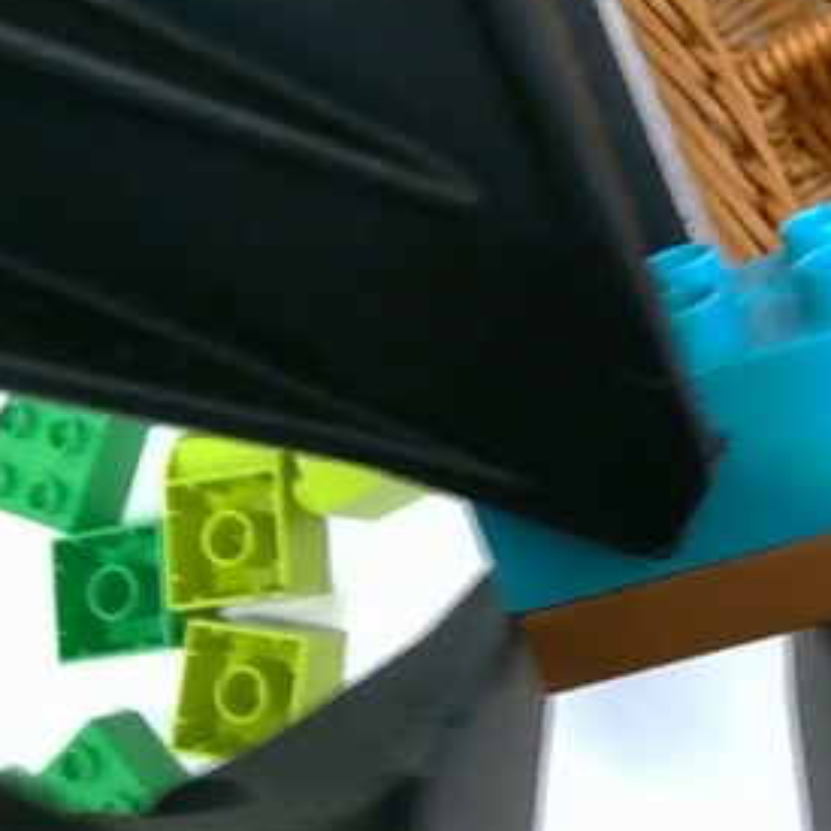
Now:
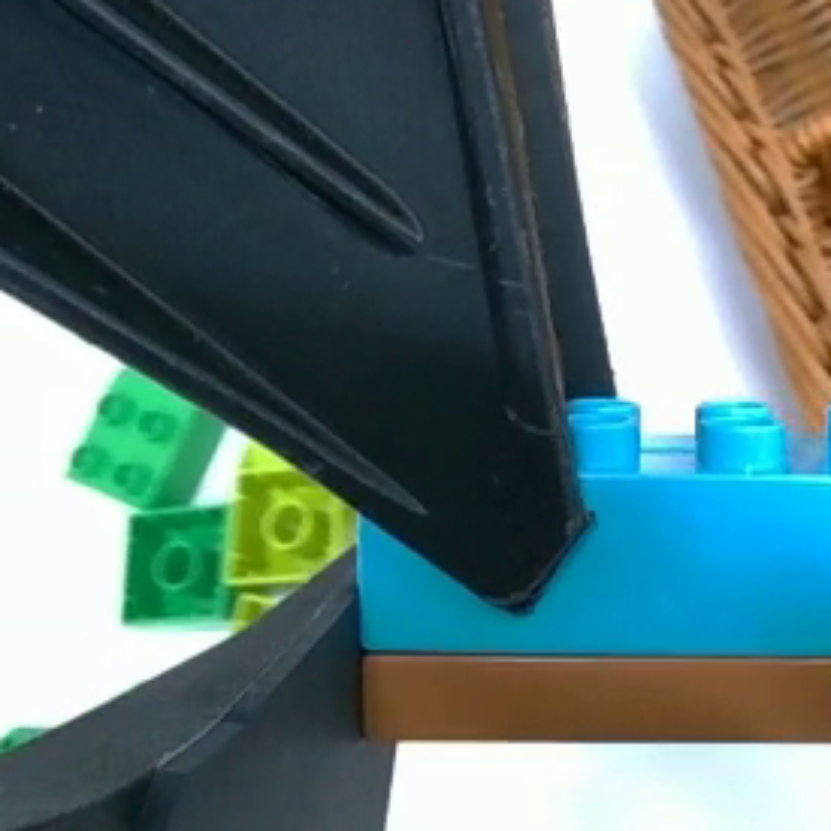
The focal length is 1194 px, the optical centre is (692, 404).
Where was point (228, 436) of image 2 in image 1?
[152, 442]
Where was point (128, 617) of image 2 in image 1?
[66, 654]
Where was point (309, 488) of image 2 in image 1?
[247, 495]
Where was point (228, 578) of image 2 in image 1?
[171, 604]
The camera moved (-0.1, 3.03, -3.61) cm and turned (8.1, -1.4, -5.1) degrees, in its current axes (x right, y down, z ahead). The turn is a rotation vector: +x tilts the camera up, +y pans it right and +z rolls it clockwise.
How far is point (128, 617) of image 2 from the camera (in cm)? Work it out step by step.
Match in image 1: (66, 654)
Lens distortion: small
Without the rotation = (66, 654) rotated by (-8.1, 1.4, 5.1) degrees = (53, 774)
Shift in y = 774 - 617 = 157 px
Pixels from centre = 774 - 404 = 370 px
Depth = (focal length * move down - pixels from centre * move ahead) / shift = (1194 * 3.03 - 370 * (-3.61)) / 157 = (3617.82 - (-1335.7)) / 157 = 4953.52 / 157 = 31.6 cm
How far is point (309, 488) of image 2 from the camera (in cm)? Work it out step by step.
Match in image 1: (247, 495)
Lens distortion: small
Without the rotation = (247, 495) rotated by (-8.1, 1.4, 5.1) degrees = (258, 626)
Shift in y = 626 - 488 = 138 px
Pixels from centre = 626 - 404 = 222 px
Depth = (focal length * move down - pixels from centre * move ahead) / shift = (1194 * 3.03 - 222 * (-3.61)) / 138 = (3617.82 - (-801.42)) / 138 = 4419.24 / 138 = 32.0 cm
